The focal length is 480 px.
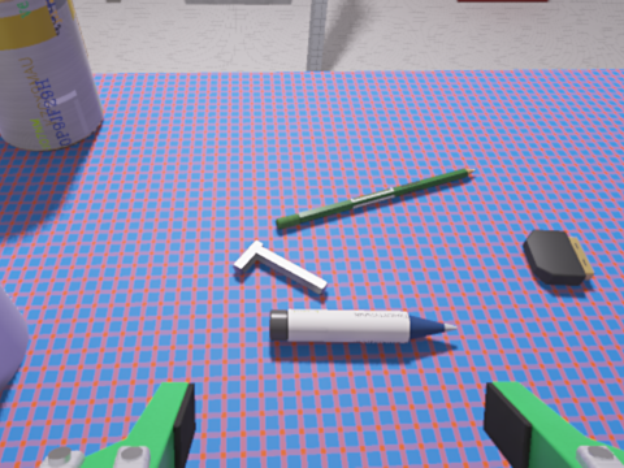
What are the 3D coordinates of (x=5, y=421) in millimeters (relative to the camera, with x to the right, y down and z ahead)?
(-140, 86, 210)

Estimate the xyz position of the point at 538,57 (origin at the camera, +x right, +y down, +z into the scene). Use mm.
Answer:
(1051, -821, 2340)

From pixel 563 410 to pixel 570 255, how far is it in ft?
0.303

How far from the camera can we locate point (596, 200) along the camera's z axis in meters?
0.338

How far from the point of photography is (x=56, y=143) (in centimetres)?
32.3

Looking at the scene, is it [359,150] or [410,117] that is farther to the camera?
[410,117]

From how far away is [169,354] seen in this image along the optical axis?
239 millimetres

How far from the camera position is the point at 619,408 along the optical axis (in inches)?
9.54

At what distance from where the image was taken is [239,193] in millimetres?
317

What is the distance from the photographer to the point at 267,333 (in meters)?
0.251

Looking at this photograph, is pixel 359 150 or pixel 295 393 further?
pixel 359 150

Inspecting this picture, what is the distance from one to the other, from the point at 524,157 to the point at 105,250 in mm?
296

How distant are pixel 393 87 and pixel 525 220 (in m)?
0.162

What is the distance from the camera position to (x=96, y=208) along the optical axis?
29.8 cm

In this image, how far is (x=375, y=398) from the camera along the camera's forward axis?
234mm

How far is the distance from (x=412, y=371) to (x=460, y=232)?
104 millimetres

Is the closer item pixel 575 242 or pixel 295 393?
pixel 295 393
